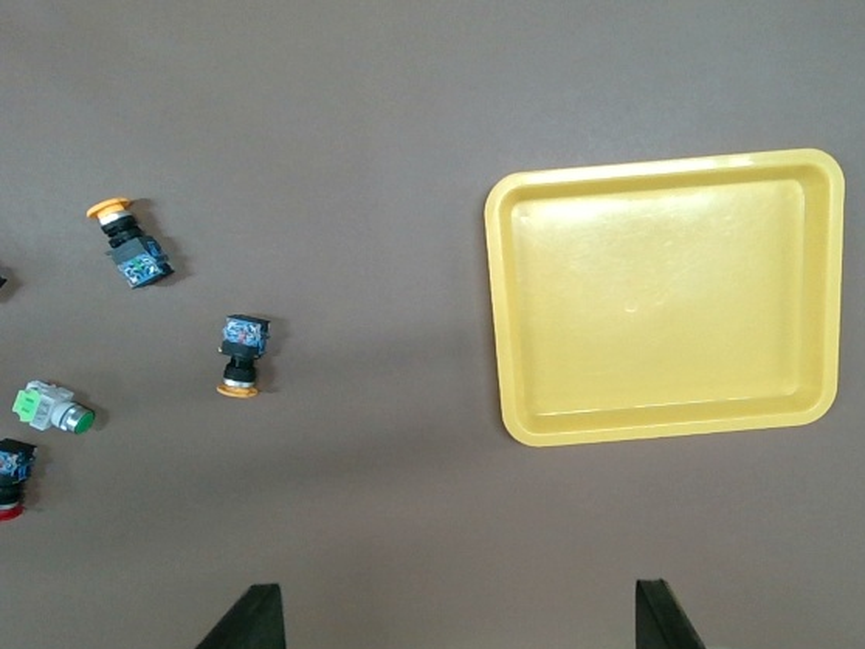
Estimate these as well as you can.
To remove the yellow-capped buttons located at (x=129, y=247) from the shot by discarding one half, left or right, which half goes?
left
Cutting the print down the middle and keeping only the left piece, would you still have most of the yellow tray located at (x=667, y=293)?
no
